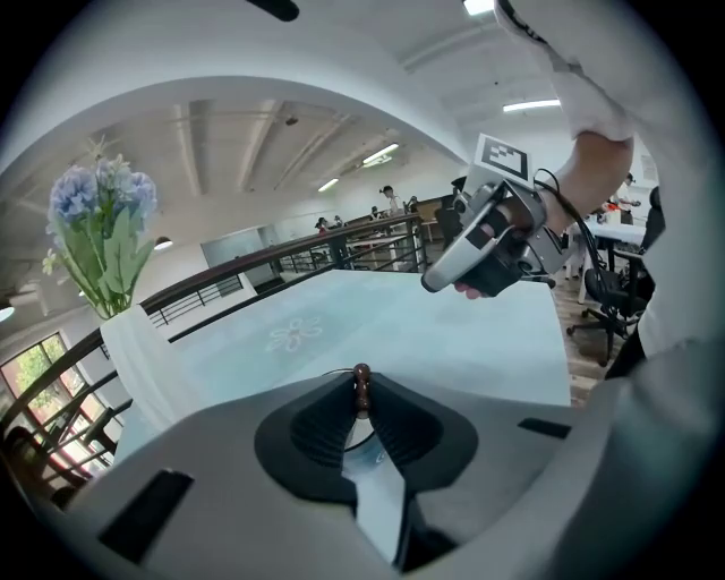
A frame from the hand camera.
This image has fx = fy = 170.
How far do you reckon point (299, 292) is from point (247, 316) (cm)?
23.2 centimetres
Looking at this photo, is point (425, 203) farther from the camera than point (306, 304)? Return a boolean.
true
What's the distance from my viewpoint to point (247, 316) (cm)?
57.8 centimetres
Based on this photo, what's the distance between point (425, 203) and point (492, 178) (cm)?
312.9 centimetres
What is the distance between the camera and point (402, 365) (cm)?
25.8 centimetres
